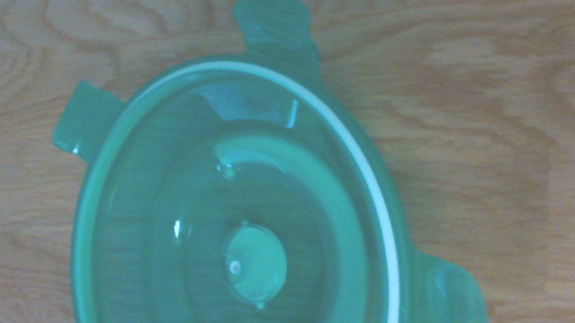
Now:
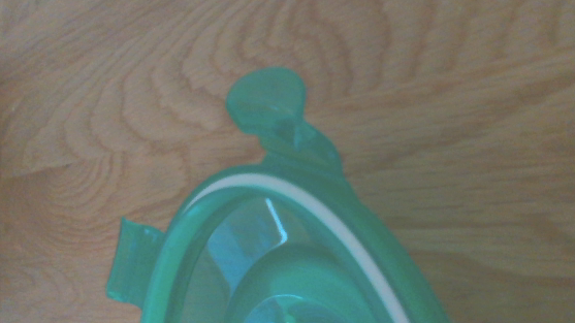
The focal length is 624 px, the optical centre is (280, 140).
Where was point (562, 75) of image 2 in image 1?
[406, 22]
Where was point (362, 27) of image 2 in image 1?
out of view
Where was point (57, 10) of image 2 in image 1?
out of view
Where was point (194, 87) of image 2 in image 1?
[128, 0]
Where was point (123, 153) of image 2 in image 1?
[43, 49]
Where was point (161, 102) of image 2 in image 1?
[91, 9]
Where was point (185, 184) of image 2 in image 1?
[112, 77]
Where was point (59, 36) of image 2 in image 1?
out of view
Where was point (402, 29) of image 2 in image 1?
out of view
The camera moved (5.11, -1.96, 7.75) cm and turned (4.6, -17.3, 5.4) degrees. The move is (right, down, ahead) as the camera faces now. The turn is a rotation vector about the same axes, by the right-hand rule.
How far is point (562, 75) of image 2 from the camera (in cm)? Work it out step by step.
In image 1: (406, 22)
Lens distortion: small
Without the rotation = (406, 22) rotated by (-4.6, 17.3, -5.4) degrees = (607, 41)
Shift in x = 607 - 562 = 45 px
Pixels from centre = 607 - 280 = 327 px
Depth = (focal length · move right - pixels from centre · move ahead) / shift = (624 · 5.11 - 327 · 7.75) / 45 = (3188.64 - 2534.25) / 45 = 654.39 / 45 = 14.5 cm
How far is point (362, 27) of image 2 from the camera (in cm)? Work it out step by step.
In image 1: out of view, so can't triangulate
Depth ≈ 18.2 cm
